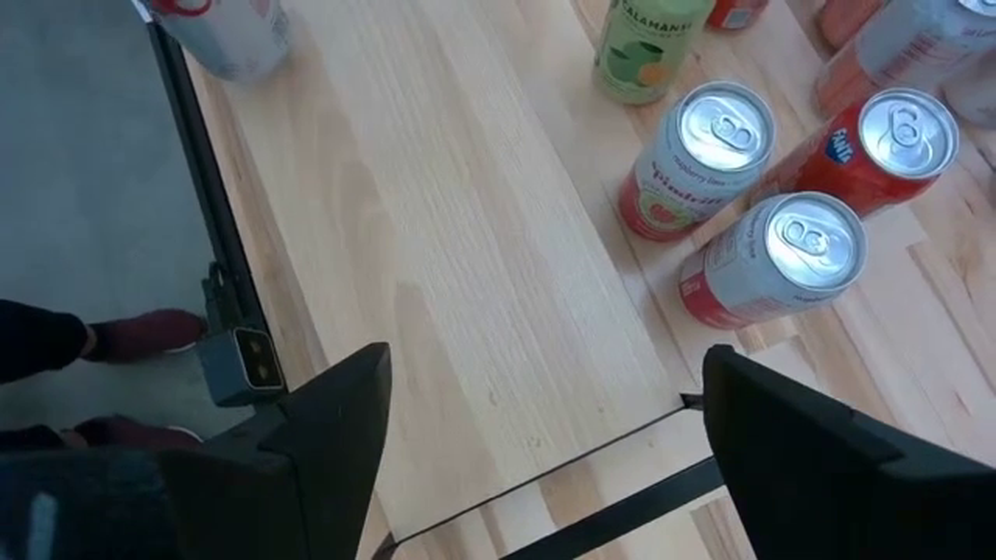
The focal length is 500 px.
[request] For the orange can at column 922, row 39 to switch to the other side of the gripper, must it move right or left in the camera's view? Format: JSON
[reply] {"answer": "left"}
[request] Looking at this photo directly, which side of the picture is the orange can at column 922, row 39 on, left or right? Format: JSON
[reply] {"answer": "right"}
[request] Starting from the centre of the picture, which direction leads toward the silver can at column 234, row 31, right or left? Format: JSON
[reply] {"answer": "left"}
